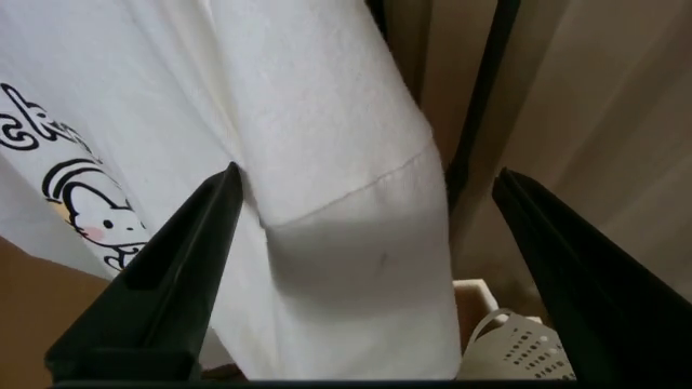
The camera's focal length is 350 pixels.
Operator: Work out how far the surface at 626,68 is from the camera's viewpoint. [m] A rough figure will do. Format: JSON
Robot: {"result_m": 0.47}
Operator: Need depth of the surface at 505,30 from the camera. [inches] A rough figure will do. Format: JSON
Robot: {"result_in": 12}
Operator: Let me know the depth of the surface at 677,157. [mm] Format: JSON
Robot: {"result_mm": 500}
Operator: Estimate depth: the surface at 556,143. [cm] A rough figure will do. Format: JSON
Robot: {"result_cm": 63}
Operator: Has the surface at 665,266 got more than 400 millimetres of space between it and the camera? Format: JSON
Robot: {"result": true}
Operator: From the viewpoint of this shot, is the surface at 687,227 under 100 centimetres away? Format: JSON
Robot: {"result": true}
